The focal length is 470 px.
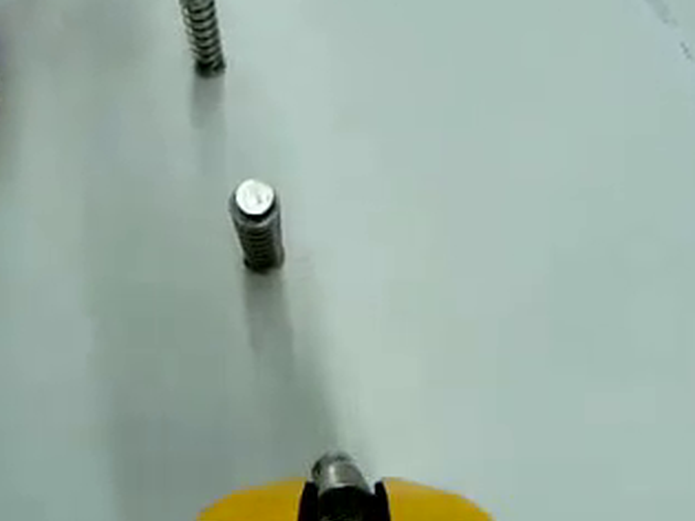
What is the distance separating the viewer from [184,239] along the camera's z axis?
18.6 cm

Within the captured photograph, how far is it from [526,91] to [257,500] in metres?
0.236

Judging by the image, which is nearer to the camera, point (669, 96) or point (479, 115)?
point (479, 115)

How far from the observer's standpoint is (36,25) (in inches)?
8.41

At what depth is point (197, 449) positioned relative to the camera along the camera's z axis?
161 millimetres

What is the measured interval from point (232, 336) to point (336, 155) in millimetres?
91

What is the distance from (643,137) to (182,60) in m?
0.268

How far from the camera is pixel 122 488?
0.152m

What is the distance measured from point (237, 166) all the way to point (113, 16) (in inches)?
5.32

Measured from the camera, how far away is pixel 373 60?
225 millimetres

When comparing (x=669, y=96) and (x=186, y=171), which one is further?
(x=669, y=96)

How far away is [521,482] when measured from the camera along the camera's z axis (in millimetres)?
171

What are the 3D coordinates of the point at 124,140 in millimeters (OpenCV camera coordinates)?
(-105, -57, 196)

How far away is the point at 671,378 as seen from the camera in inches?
7.59

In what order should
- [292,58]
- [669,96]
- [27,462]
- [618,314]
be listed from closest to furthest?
1. [27,462]
2. [618,314]
3. [292,58]
4. [669,96]

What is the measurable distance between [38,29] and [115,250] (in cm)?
16.7

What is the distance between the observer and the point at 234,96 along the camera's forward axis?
0.687 ft

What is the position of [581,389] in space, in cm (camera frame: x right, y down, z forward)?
(10.6, 5.8, 18.6)

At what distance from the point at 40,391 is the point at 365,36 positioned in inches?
9.22

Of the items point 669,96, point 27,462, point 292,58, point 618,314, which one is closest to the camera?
point 27,462

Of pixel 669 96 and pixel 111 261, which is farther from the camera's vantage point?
pixel 669 96

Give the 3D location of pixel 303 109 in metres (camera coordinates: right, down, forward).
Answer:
(-0.021, -0.071, 0.211)

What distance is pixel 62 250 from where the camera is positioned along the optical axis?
177 millimetres
